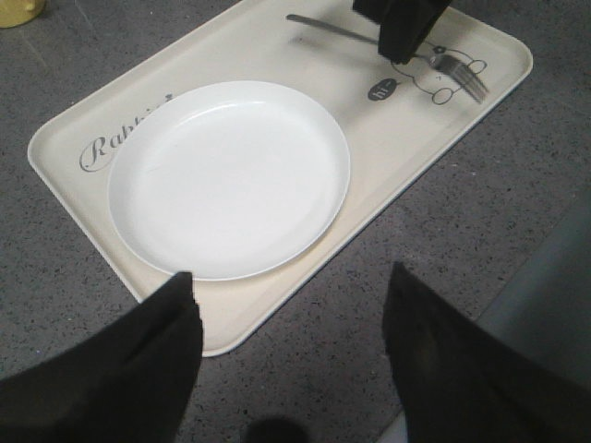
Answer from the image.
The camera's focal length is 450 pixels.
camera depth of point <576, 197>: 12.8in
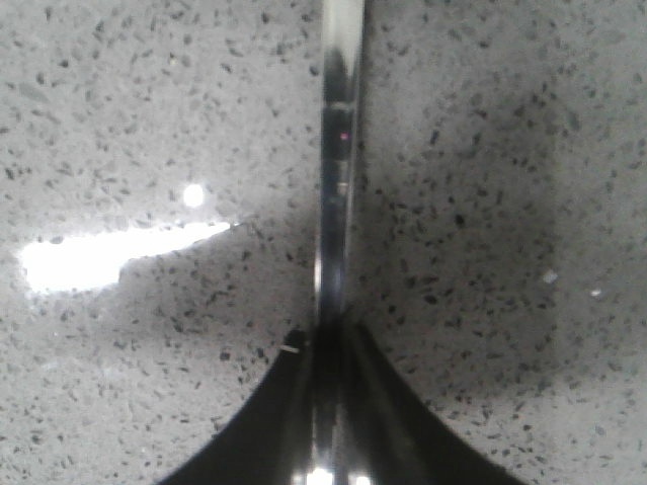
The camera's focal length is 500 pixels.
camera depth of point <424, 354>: 5.0in
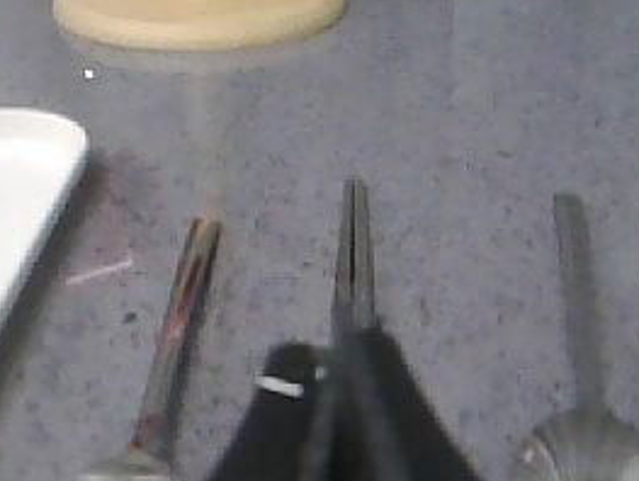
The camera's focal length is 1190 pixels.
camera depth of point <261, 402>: 4.0in
